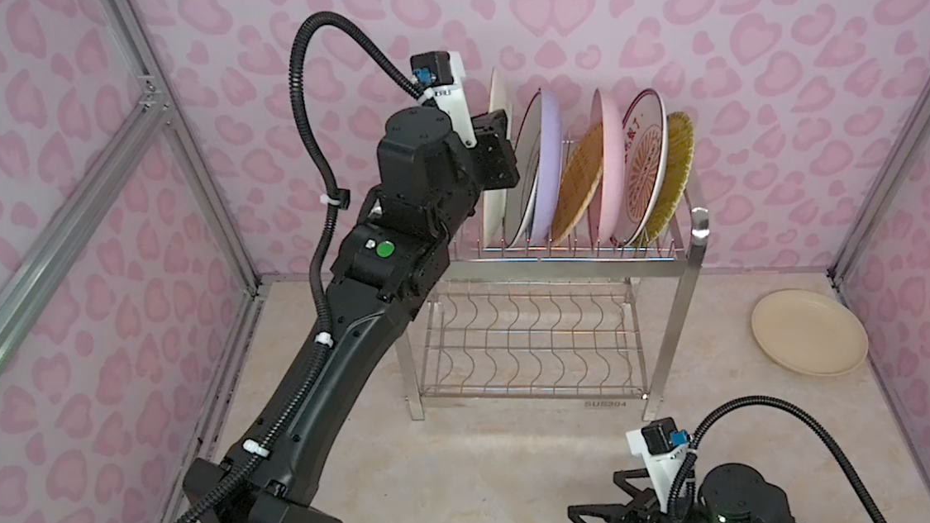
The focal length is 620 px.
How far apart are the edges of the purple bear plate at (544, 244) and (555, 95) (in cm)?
17.3
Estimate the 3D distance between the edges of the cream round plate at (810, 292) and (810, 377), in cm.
19.5
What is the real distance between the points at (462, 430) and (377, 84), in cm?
56.3
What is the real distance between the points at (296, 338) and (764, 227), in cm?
91.0
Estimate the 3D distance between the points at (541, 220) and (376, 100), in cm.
42.7
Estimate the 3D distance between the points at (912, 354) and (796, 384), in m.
0.211
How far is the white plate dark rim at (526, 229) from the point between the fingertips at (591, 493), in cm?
32.4
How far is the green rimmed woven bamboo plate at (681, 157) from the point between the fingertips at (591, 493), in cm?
41.1
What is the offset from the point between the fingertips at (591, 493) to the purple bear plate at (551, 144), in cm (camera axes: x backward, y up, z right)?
3.5, 40.5, -4.9
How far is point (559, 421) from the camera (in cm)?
101.6
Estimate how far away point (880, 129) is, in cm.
102.8
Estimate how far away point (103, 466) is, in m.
0.844
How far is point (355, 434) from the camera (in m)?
1.007
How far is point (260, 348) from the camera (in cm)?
112.8
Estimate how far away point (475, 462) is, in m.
0.977
